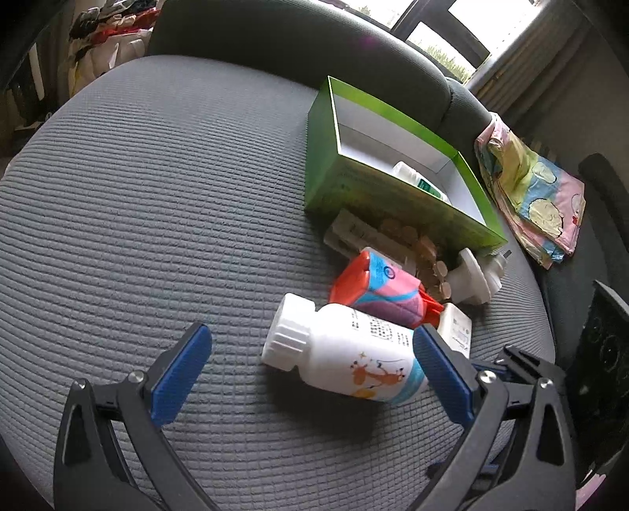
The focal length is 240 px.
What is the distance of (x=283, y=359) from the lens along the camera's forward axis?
0.364 ft

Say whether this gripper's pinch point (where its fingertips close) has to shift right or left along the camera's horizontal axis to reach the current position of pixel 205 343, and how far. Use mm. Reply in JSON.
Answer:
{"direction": "left", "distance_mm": 52}

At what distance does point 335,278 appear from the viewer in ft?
0.623

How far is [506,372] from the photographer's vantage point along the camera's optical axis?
12.0cm

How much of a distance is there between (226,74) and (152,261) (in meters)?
0.349

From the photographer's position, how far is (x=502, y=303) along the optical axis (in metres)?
0.304

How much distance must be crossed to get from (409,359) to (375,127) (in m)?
0.344

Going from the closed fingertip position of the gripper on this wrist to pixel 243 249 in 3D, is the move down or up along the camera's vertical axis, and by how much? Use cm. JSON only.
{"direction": "up", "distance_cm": 4.0}

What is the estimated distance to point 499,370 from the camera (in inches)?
4.84

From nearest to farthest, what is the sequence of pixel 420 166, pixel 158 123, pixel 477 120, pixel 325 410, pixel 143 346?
pixel 143 346 < pixel 325 410 < pixel 158 123 < pixel 420 166 < pixel 477 120

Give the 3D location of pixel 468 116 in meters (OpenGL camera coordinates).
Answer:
(0.436, 0.401, -0.496)

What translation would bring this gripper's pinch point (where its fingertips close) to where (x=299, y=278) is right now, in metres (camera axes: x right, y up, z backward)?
(-0.012, 0.019, -0.045)

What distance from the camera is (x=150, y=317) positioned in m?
0.115

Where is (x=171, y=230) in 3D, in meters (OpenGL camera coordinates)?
(-0.102, 0.019, -0.148)

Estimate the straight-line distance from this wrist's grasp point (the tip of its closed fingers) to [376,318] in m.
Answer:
0.037

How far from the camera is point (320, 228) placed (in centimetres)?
21.0

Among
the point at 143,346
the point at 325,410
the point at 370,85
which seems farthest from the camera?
the point at 370,85

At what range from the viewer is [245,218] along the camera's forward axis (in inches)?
7.12

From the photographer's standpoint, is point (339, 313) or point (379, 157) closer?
point (339, 313)

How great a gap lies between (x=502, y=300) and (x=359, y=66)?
1.799ft

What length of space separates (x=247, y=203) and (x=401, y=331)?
0.150 meters

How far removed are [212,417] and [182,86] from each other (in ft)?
1.228

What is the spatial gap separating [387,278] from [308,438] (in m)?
0.114

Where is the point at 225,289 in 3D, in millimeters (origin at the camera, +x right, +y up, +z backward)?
(-58, -21, -147)

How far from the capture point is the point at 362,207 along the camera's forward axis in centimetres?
20.9

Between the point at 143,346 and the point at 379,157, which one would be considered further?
the point at 379,157

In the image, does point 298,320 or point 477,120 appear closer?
point 298,320
